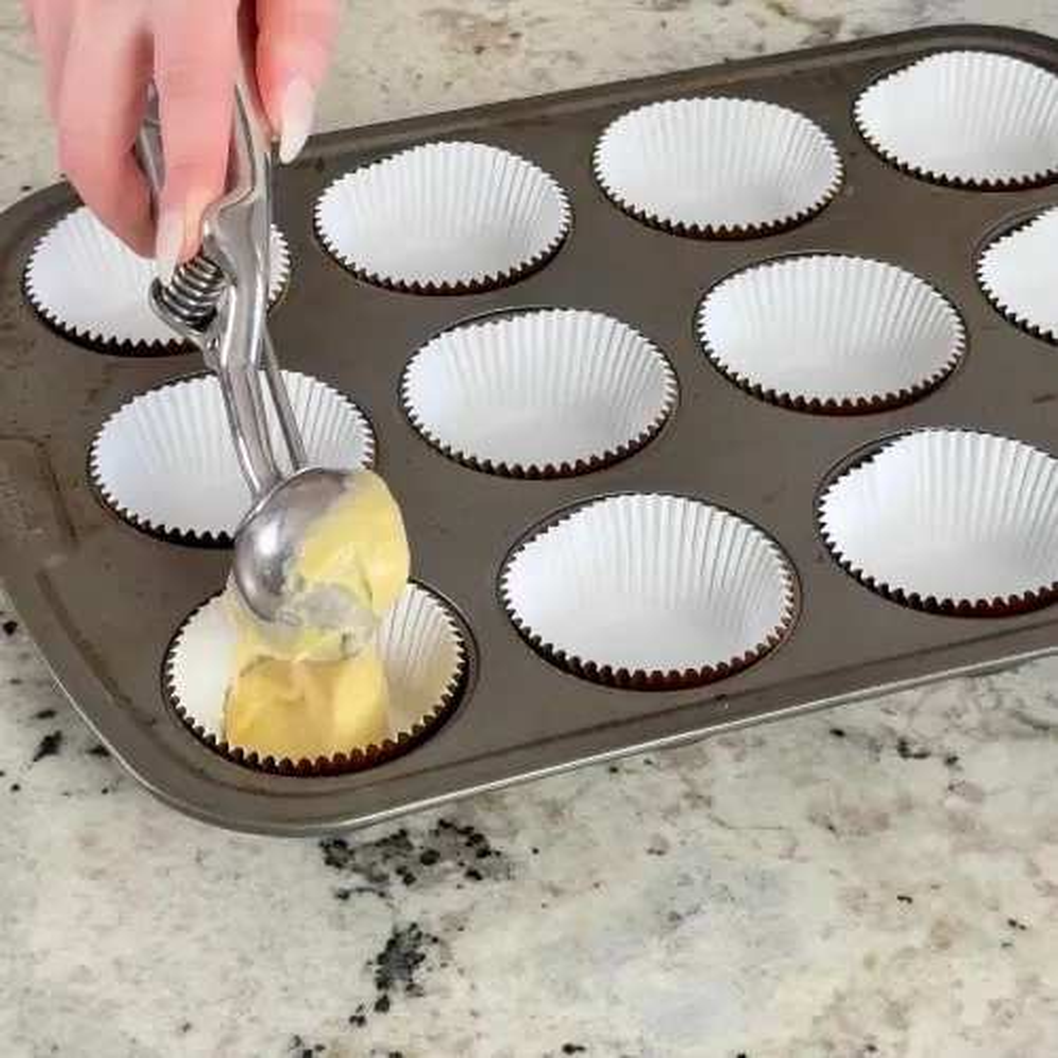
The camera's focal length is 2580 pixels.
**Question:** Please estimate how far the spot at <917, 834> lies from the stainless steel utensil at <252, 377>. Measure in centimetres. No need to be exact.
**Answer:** 20 centimetres

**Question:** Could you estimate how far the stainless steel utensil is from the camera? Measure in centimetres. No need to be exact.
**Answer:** 61 centimetres

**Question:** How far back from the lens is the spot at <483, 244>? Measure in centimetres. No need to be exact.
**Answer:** 83 centimetres

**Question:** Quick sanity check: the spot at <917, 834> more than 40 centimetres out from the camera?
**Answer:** Yep

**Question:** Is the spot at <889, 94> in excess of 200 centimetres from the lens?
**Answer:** Nope

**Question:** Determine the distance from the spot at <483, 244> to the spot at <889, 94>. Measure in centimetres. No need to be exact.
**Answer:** 15 centimetres

